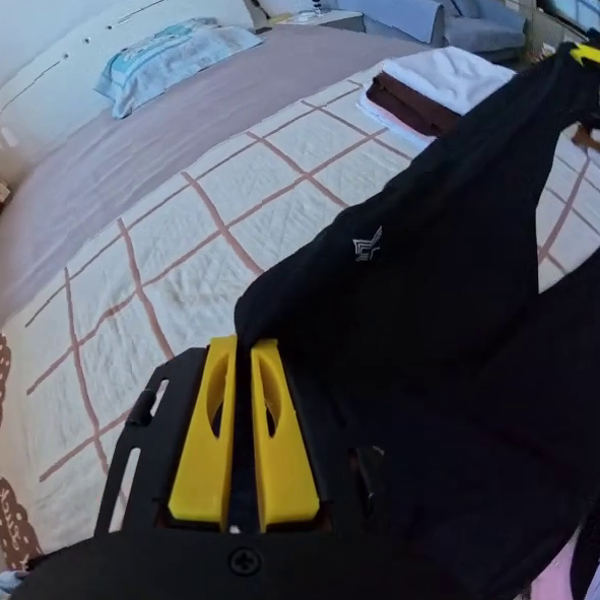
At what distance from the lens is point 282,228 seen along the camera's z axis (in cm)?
44.7

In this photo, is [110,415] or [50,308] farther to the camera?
[50,308]

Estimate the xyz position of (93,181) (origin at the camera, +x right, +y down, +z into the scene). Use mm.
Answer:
(-612, -402, 700)

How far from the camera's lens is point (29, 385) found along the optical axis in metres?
0.380

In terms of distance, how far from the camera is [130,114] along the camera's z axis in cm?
94.1

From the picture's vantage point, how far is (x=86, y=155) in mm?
838

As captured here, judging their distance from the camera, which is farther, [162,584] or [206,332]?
[206,332]

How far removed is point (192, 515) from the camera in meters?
0.050

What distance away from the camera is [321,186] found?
0.483m

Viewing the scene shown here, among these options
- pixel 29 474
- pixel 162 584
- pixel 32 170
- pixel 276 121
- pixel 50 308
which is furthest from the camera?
pixel 32 170

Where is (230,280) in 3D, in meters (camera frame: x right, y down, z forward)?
(-0.101, -0.030, 0.414)

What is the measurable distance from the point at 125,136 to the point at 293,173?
2.474 ft

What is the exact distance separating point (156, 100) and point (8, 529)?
4.886ft

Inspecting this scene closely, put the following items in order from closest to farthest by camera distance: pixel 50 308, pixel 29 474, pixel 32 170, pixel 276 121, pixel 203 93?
pixel 29 474
pixel 50 308
pixel 276 121
pixel 203 93
pixel 32 170

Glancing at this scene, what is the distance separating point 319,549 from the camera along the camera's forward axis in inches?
1.72

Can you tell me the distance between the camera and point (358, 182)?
18.77 inches

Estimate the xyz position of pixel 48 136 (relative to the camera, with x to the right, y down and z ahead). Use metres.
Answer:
(-1.267, -0.974, 1.009)

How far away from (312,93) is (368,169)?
0.378 meters

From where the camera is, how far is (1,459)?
302 millimetres

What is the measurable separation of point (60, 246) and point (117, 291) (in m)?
0.347

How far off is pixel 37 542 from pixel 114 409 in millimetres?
327

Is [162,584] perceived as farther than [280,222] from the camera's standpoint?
No

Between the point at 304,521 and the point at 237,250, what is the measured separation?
41.9 centimetres
